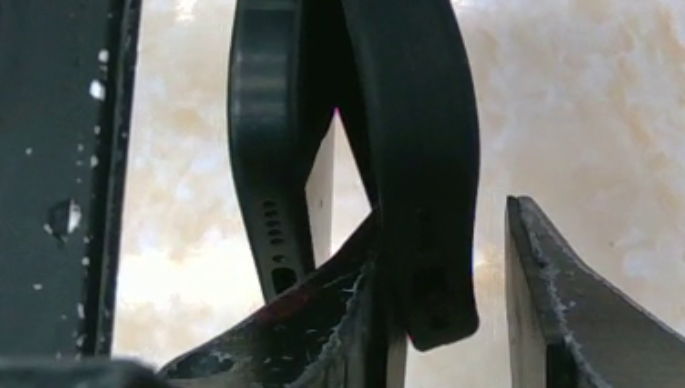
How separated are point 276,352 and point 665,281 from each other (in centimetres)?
31.6

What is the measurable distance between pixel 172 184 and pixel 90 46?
86mm

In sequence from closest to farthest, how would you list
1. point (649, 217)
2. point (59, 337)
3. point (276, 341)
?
1. point (276, 341)
2. point (649, 217)
3. point (59, 337)

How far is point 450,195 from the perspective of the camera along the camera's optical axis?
9.8cm

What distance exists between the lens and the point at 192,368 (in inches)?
3.10

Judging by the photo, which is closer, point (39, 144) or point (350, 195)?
point (350, 195)

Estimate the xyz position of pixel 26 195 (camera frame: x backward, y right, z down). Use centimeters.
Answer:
(-41.2, -14.9, -0.1)

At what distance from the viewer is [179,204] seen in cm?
40.2

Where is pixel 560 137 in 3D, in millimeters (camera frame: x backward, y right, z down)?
(-376, 107, -27)

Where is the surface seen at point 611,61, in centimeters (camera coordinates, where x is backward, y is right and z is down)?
(-37.8, 13.5, -6.6)

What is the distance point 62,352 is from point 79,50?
147mm

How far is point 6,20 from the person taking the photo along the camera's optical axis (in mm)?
428

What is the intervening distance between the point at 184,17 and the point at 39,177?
105 mm

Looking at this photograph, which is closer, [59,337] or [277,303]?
[277,303]

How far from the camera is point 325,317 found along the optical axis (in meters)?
0.09

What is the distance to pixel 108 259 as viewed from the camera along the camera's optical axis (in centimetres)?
40.3

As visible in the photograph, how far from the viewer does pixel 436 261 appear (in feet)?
0.36

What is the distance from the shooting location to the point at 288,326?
3.59 inches

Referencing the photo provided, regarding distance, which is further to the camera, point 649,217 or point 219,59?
point 219,59

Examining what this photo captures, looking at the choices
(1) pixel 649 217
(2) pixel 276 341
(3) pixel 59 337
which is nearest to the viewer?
(2) pixel 276 341

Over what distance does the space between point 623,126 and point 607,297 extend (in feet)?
0.99

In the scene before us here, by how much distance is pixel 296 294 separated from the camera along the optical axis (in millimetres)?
102

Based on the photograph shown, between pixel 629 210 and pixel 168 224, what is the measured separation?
0.22 metres
